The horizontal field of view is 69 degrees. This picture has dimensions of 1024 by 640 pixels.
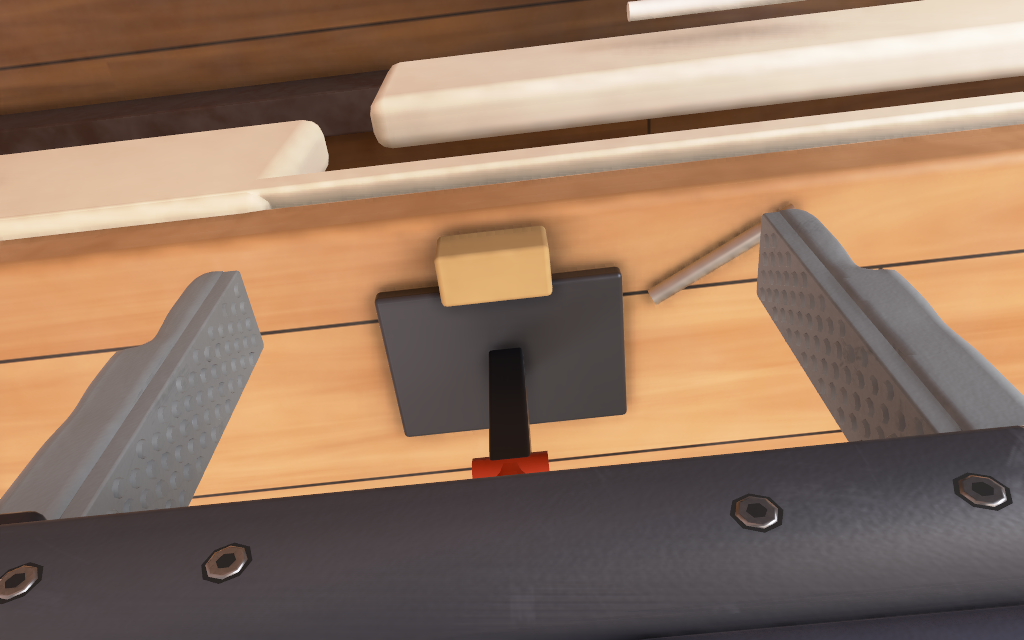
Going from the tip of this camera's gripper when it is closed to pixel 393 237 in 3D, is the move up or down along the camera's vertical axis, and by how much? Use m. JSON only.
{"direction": "up", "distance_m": 0.037}

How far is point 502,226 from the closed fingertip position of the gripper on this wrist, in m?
0.251

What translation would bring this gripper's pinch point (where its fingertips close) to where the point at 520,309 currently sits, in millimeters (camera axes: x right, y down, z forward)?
(7, 2, 260)

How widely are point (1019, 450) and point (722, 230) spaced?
355 millimetres

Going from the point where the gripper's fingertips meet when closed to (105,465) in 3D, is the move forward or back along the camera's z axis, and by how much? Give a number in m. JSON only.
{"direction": "back", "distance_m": 0.056}

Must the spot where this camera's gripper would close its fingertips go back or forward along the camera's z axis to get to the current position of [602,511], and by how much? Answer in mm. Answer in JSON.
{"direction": "back", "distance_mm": 92}

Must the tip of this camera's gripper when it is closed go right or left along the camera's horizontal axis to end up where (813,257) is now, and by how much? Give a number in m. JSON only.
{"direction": "right", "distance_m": 0.057}

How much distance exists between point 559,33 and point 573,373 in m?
0.737

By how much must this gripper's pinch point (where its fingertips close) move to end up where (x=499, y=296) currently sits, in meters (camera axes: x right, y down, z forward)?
(-0.005, -0.004, 0.235)

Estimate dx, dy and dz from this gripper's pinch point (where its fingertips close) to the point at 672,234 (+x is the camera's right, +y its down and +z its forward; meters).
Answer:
(0.091, -0.039, 0.253)

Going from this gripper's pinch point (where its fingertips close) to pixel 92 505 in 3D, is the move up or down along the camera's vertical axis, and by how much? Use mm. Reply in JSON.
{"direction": "down", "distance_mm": 33}

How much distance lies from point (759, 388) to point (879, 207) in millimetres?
130

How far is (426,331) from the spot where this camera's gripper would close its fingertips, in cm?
27.0

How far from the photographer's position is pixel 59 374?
1.479 ft

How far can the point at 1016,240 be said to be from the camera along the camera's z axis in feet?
1.394

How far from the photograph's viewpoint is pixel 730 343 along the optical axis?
45.4 centimetres

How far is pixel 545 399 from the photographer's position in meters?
0.457

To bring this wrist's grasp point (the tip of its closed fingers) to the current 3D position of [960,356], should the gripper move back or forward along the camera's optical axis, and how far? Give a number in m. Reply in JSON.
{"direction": "back", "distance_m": 0.057}

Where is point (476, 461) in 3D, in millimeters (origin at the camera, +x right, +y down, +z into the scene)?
(-17, 67, 355)

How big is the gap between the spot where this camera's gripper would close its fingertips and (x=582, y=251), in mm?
261
